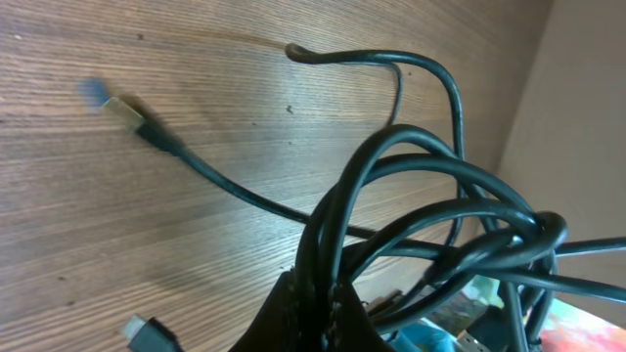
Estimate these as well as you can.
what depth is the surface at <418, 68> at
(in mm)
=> Its depth is about 418 millimeters.
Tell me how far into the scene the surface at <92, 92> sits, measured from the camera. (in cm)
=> Close to 18.9 centimeters.
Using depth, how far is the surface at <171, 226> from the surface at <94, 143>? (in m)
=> ~0.085 meters
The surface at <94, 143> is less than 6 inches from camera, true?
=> no
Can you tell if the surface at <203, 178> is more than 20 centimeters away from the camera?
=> yes
